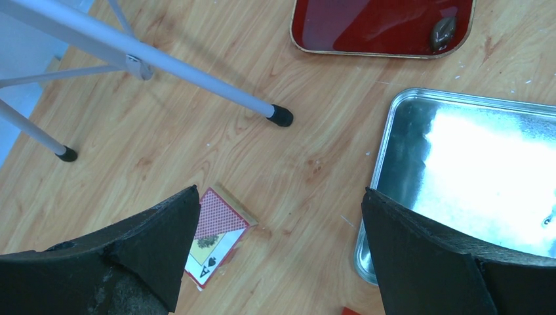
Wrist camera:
Measured only along the gripper's pointing direction, how far away from the fingertips is the silver tray located at 466,167? 73 mm
Measured only along the gripper's pointing direction, how far away from the fingertips is the red tray located at 367,27? 208 mm
how far left-right is the silver tray located at 466,167 relative to the hand 165 mm to the right
The red tray located at 367,27 sits on which side of the fingers, left or right? Right
